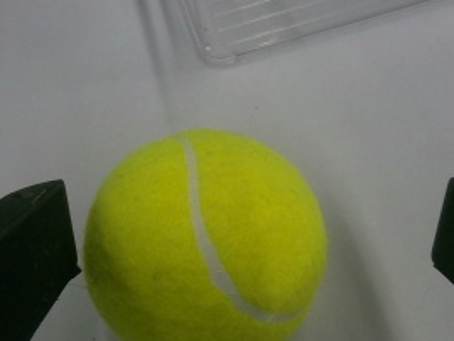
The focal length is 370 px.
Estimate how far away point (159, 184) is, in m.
0.08
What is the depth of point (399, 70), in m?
0.17
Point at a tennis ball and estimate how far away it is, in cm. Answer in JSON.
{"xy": [206, 242], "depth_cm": 7.8}
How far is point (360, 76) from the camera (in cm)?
16.8
